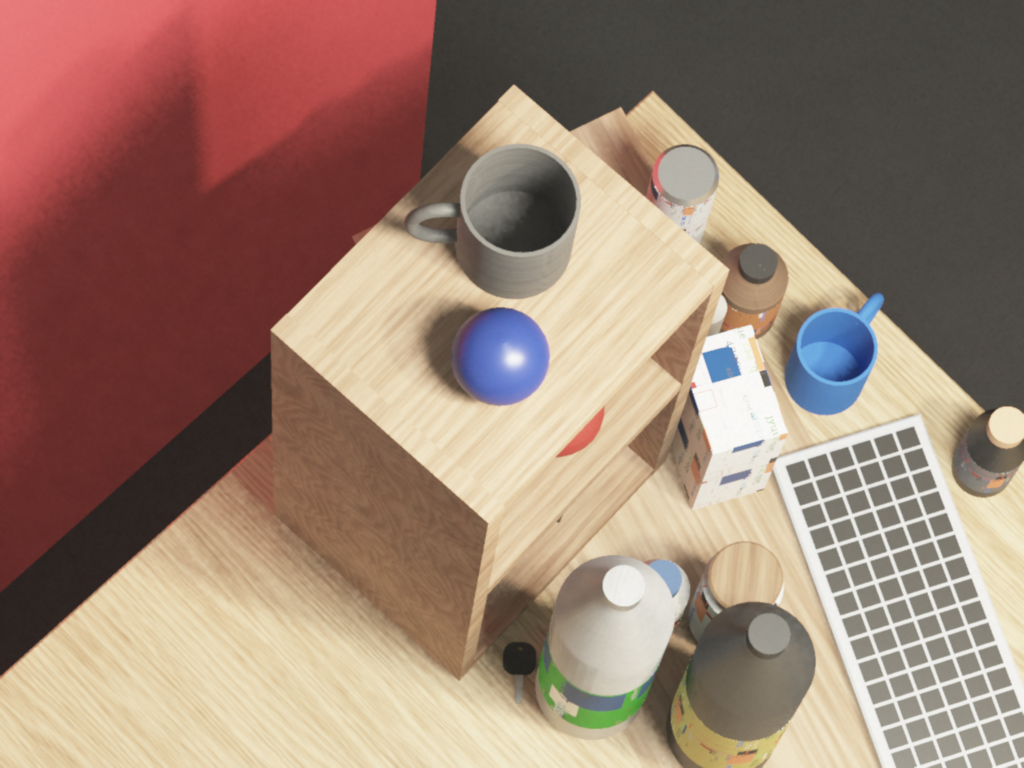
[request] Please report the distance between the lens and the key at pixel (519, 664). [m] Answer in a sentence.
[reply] It's 2.95 metres away.
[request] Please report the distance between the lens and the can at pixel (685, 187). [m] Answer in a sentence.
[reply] It's 2.94 metres away.
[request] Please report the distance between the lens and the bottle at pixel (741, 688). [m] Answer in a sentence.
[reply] It's 2.69 metres away.
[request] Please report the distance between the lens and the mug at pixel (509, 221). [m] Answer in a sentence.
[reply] It's 2.57 metres away.
